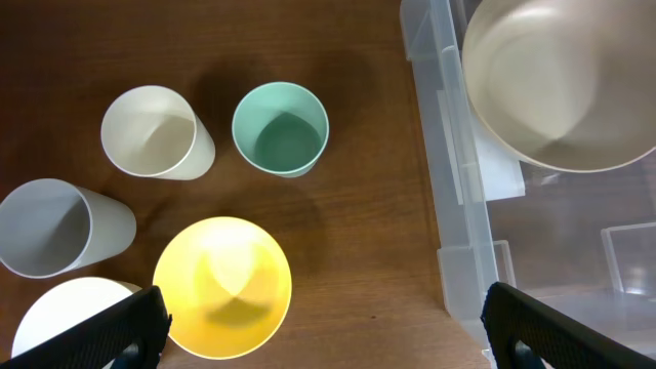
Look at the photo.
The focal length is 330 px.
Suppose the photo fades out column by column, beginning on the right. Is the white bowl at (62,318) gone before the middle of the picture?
no
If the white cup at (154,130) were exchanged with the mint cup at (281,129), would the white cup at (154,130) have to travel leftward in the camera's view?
no
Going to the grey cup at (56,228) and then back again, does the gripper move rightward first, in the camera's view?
no
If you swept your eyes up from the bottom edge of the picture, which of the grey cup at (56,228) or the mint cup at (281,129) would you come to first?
the grey cup
